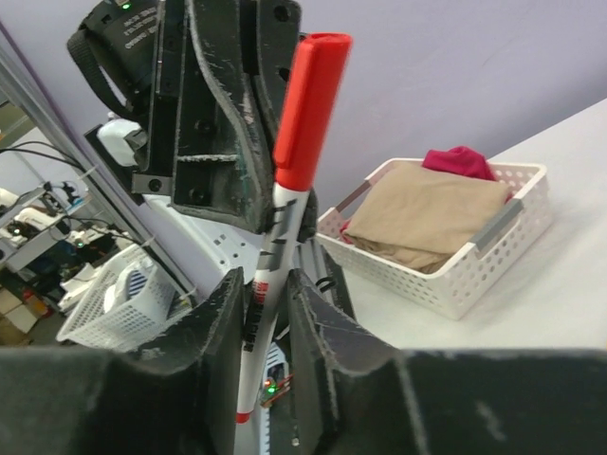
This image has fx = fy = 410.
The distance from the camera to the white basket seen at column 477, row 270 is 0.488 meters.
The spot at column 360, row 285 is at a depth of 0.643 meters.
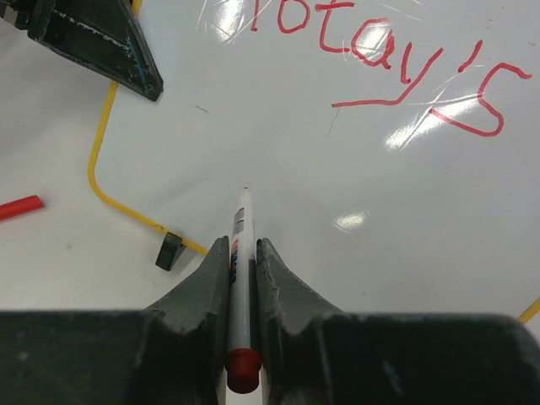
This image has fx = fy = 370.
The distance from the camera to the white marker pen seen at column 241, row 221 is 0.175 meters.
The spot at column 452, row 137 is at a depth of 0.233 meters.
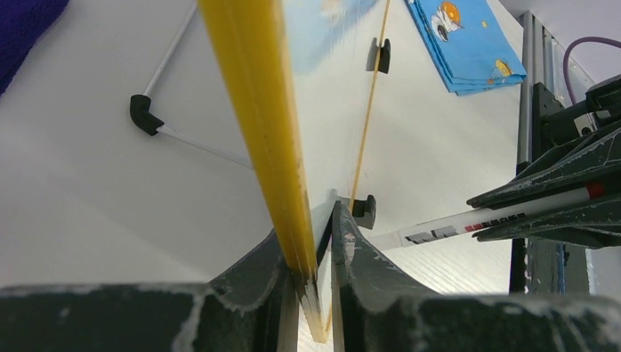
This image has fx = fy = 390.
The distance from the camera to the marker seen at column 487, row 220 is 0.185 meters.
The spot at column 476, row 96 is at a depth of 0.459 meters.
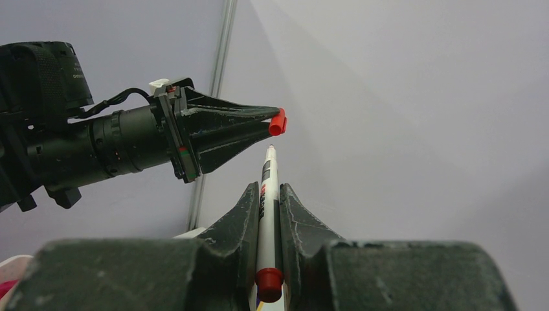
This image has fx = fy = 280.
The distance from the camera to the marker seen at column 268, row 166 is 0.173 meters.
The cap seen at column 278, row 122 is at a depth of 0.237 meters.
